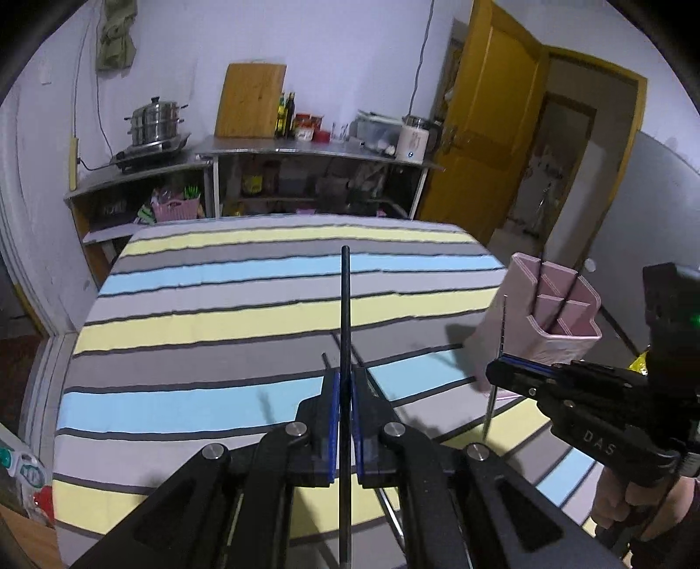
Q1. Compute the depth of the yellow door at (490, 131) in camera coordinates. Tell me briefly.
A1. 1218mm, roughly.

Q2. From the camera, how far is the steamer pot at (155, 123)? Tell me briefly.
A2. Somewhere near 715mm.

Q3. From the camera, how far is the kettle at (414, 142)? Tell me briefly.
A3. Estimated at 1080mm.

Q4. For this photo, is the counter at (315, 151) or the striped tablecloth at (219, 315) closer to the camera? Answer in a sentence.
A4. The closer one is the striped tablecloth.

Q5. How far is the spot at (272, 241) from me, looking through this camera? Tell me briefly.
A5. Approximately 430mm.

